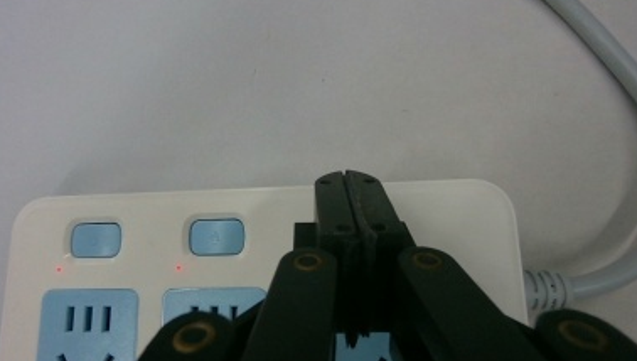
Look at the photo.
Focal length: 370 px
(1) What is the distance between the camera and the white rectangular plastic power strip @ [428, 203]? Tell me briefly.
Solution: Around 0.114 m.
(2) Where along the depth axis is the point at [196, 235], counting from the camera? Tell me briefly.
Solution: Roughly 0.119 m.
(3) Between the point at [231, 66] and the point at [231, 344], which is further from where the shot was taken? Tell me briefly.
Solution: That would be the point at [231, 66].
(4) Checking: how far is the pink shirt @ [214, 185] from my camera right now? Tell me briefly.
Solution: This photo doesn't show any pink shirt.
